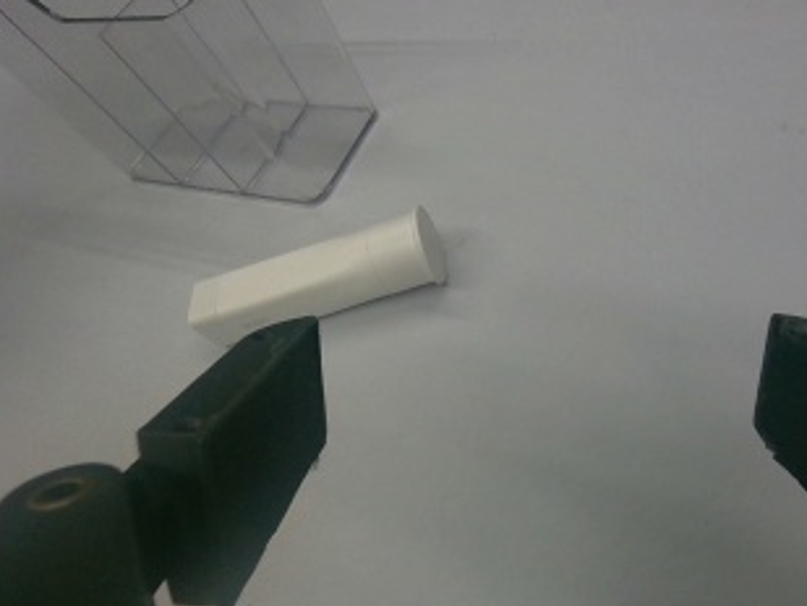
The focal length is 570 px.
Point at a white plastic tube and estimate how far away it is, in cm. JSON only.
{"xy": [382, 259], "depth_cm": 18.1}
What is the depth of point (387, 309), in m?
0.197
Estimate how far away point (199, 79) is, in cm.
18.4
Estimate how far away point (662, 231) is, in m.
0.185
